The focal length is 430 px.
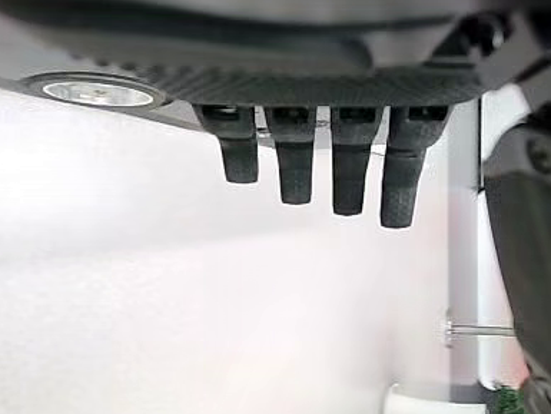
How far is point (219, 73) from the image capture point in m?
0.071

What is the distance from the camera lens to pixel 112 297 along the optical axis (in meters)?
0.793

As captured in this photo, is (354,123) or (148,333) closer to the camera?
(354,123)

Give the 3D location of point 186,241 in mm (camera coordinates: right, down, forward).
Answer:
(-185, 74, 947)

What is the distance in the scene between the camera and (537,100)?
6.4 cm

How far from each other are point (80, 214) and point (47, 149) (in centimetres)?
11.0

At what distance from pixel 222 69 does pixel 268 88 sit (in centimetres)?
1.2

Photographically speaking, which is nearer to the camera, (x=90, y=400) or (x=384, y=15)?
(x=384, y=15)

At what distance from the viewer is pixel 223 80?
0.247ft

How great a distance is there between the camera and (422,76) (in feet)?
0.225

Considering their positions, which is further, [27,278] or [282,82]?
[27,278]

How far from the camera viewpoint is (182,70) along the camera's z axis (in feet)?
0.229

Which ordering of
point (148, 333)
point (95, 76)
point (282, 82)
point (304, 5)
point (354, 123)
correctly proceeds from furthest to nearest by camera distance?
point (148, 333), point (95, 76), point (354, 123), point (282, 82), point (304, 5)

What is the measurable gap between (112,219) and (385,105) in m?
0.784

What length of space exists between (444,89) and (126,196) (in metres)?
0.815

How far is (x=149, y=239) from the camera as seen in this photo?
2.848 ft

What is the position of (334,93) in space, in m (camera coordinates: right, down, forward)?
(0.011, -0.020, 0.079)

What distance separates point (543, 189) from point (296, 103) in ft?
0.153

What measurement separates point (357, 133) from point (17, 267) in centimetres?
68.6

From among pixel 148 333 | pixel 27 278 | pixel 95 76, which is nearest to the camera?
pixel 95 76

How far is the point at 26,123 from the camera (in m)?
0.692

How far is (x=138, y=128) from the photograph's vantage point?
0.856m

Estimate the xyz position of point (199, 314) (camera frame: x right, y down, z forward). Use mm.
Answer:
(-166, 240, 973)
